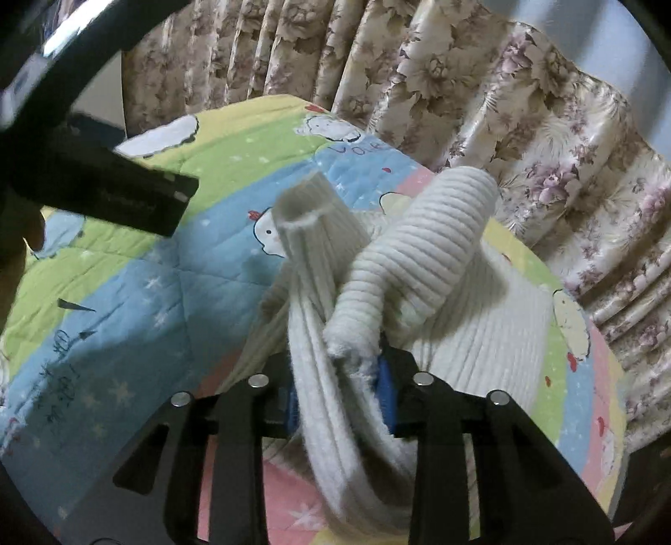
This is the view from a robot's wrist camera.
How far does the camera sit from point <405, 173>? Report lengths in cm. about 36 centimeters
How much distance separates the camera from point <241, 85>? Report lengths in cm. about 70 centimeters
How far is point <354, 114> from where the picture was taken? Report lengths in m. about 0.63 meters
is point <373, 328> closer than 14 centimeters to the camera yes
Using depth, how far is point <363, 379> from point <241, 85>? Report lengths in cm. about 98 centimeters
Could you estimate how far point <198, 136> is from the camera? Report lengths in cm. about 28 centimeters
